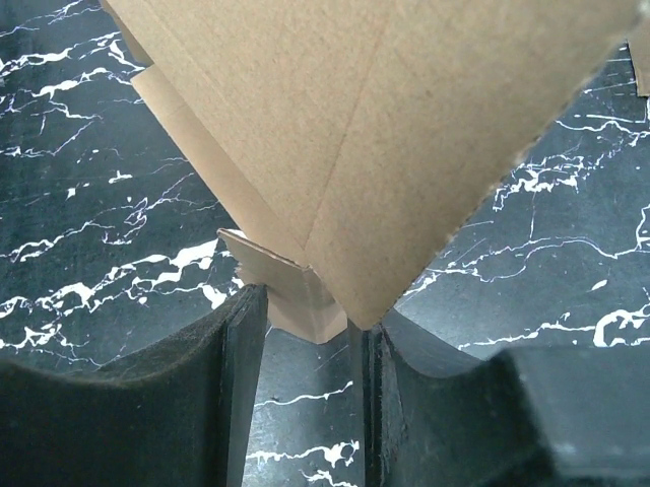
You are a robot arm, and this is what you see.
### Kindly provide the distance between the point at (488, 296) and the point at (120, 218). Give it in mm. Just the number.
236

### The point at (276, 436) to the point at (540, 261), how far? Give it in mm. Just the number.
181

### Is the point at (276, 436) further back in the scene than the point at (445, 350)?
Yes

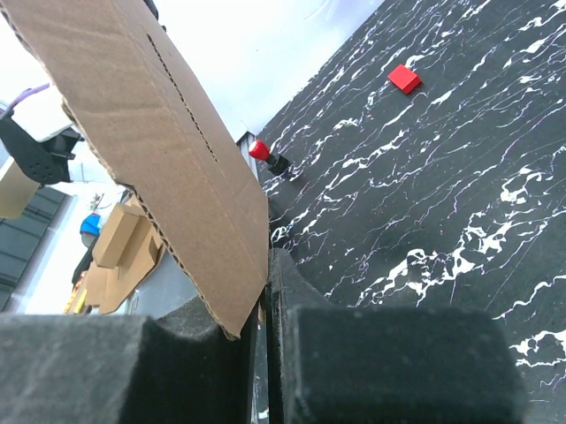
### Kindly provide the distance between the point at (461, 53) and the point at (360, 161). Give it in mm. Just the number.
203

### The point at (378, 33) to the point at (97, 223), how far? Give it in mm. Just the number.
1786

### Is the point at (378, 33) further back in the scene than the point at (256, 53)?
No

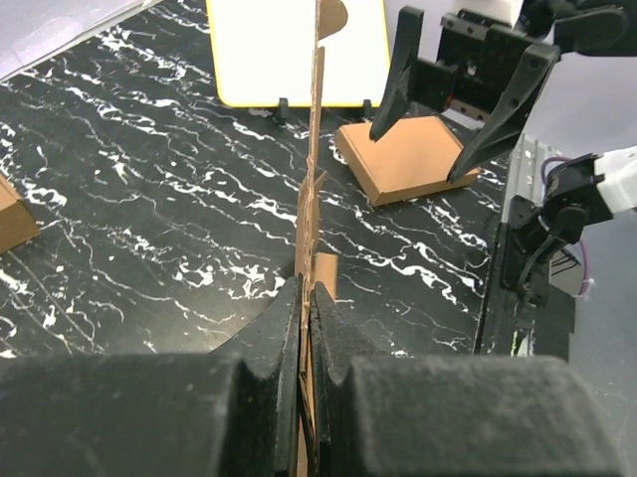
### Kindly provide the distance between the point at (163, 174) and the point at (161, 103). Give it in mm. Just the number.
139

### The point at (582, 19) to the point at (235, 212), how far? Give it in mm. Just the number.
401

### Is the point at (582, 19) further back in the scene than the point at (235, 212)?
No

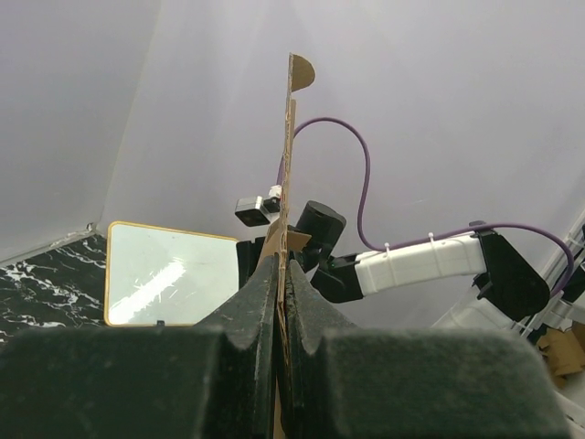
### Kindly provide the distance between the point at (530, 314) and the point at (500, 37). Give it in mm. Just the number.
519

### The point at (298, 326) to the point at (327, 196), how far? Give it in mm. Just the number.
754

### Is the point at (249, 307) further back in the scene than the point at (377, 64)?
No

